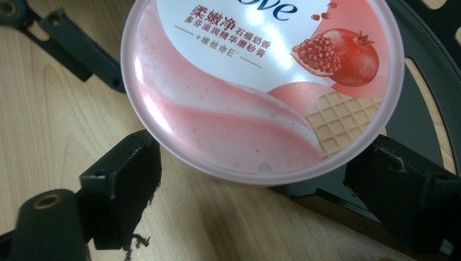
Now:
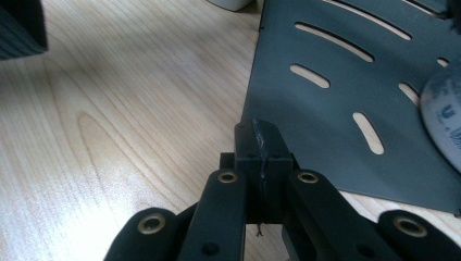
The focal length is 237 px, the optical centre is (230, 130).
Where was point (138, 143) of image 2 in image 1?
[81, 96]
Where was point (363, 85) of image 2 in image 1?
hidden
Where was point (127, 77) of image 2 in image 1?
hidden
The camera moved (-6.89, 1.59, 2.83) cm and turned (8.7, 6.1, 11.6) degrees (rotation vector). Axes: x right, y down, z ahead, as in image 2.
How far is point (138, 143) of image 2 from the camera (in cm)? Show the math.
Match in image 1: (81, 96)
Lens distortion: small
Without the rotation = (81, 96) rotated by (-8.7, -6.1, -11.6) degrees = (43, 166)
Disparity in x = 43 - 138 = -95 px
Pixels from centre = 43 - 230 = -187 px
Depth = (focal length · move right - pixels from centre · move ahead) / disparity = (237 · (-6.89) - (-187) · 2.83) / (-95) = (-1632.93 - (-529.21)) / (-95) = -1103.72 / (-95) = 11.6 cm
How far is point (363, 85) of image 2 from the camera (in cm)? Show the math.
Match in image 1: hidden, so can't triangulate
Estimated depth ≈ 13.9 cm
